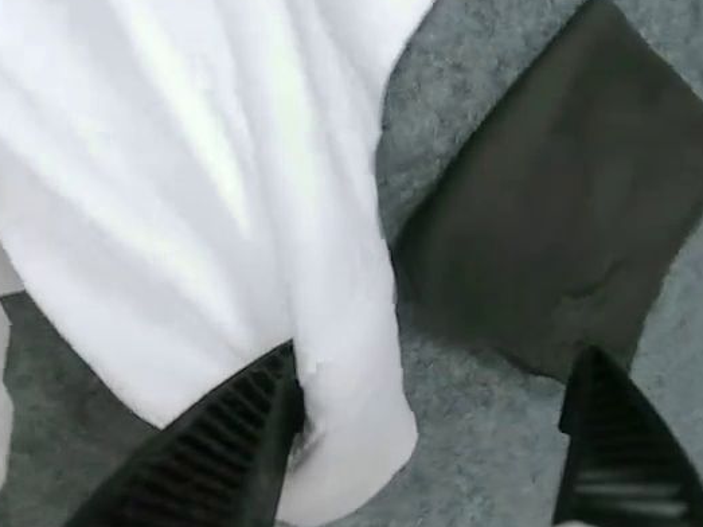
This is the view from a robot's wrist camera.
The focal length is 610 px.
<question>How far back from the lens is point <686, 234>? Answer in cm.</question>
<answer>33.1</answer>
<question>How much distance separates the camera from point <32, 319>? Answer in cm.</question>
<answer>23.3</answer>
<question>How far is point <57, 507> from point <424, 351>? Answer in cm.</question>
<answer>18.4</answer>
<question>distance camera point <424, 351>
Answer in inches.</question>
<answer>12.6</answer>
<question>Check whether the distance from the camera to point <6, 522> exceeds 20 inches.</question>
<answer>no</answer>
